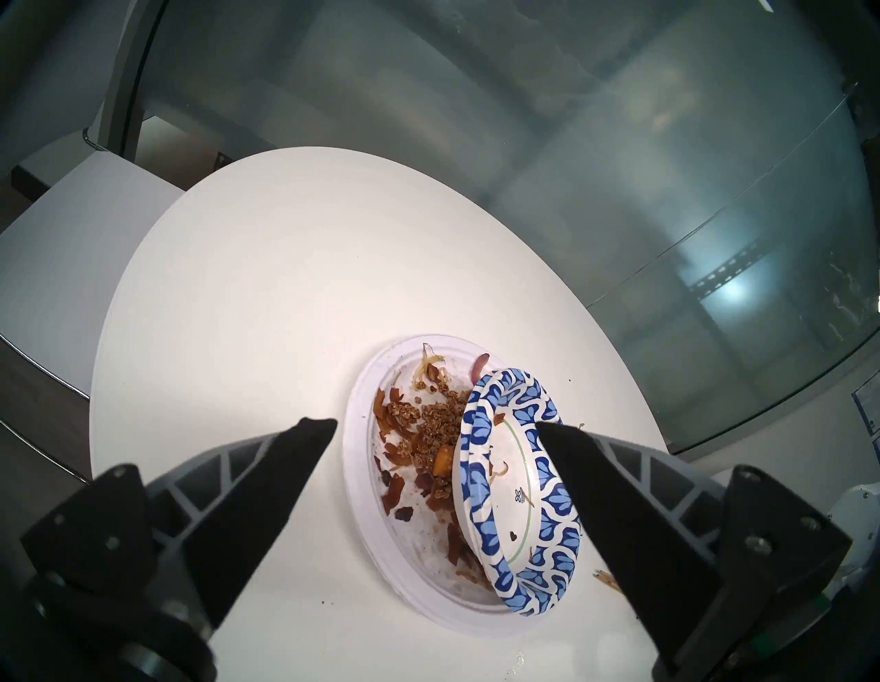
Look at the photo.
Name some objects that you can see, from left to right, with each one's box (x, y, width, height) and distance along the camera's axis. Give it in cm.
- white oval plate: [342, 335, 195, 302]; 21.5 cm
- brown food scraps: [382, 474, 22, 42]; 22.9 cm
- brown food scraps: [385, 443, 27, 23]; 25.1 cm
- brown food scraps: [415, 472, 19, 21]; 25.1 cm
- brown food scraps: [426, 495, 28, 17]; 24.8 cm
- brown food scraps: [447, 524, 19, 42]; 23.9 cm
- blue patterned paper bowl: [453, 368, 128, 248]; 28.7 cm

